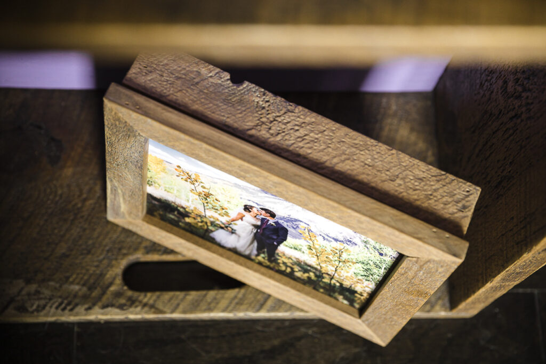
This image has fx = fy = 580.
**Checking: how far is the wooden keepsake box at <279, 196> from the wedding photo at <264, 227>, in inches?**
Straight line: 2.2 in.

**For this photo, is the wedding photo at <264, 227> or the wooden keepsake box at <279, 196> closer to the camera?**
The wooden keepsake box is closer to the camera.

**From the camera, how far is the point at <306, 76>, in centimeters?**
It's roughly 45.6 cm from the lens.

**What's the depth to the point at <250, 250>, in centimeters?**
It's 40.1 cm away.

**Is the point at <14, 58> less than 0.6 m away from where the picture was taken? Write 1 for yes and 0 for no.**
1

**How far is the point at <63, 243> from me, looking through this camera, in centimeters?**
The point at <63, 243> sits about 42.8 cm away.

